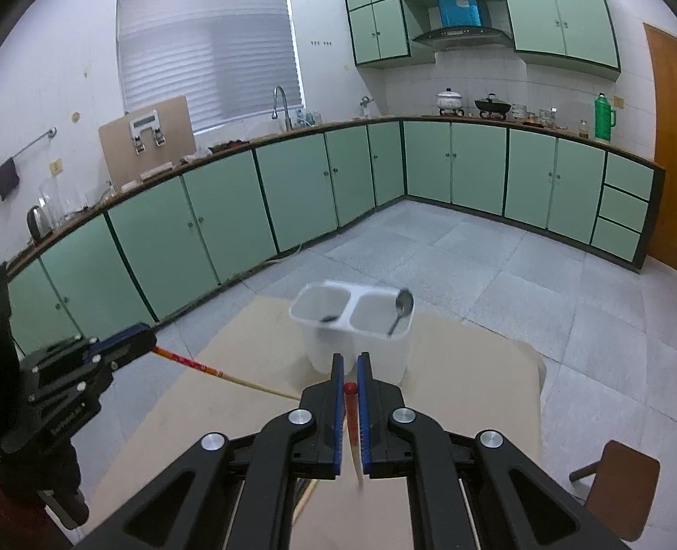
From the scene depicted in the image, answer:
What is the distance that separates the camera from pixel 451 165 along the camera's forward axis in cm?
202.9

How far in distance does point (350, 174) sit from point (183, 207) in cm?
117.7

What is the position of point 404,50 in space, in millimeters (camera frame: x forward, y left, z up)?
(1813, -539, 1945)

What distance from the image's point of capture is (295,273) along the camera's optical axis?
1.675 meters

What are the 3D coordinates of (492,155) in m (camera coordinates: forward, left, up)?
(1.719, -1.115, 0.890)

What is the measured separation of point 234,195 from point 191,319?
2.406ft

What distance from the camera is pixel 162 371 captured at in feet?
3.678

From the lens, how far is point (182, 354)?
47.24 inches

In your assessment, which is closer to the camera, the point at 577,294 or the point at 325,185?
the point at 577,294

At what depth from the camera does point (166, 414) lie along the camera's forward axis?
364 mm

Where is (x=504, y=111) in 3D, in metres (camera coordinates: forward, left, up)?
(1.646, -1.271, 1.299)

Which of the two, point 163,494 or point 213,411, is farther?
point 213,411

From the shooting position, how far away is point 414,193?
8.035ft

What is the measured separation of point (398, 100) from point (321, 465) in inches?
127.25

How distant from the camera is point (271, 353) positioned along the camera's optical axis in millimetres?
464

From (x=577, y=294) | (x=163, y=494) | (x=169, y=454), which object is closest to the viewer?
(x=163, y=494)

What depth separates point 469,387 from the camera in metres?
0.346

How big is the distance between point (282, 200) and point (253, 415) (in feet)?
4.889

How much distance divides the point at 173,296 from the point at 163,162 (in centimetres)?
76.3

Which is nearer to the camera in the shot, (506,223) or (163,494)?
(163,494)

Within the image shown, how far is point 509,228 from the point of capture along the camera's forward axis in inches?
72.00

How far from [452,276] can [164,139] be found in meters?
1.776

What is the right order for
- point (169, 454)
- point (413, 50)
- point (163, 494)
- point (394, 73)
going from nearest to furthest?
point (163, 494)
point (169, 454)
point (413, 50)
point (394, 73)
